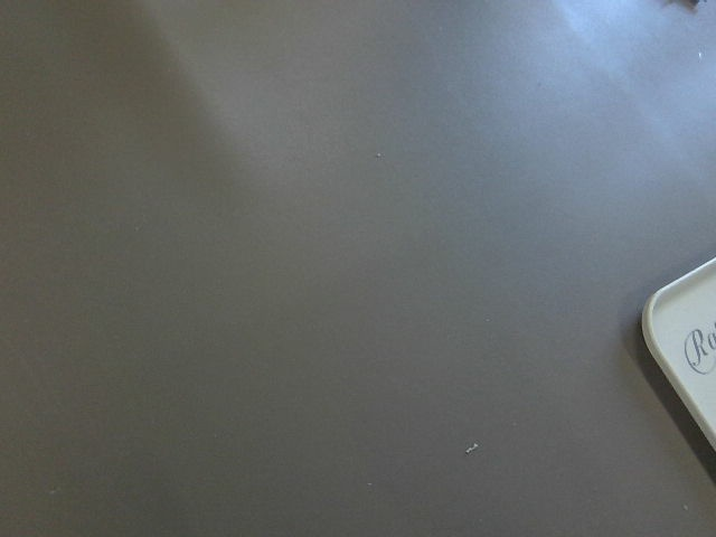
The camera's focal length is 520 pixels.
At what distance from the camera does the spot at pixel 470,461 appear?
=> 282 mm
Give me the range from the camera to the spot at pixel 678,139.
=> 437 mm
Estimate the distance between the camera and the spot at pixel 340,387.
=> 280 mm
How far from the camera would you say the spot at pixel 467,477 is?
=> 278 mm
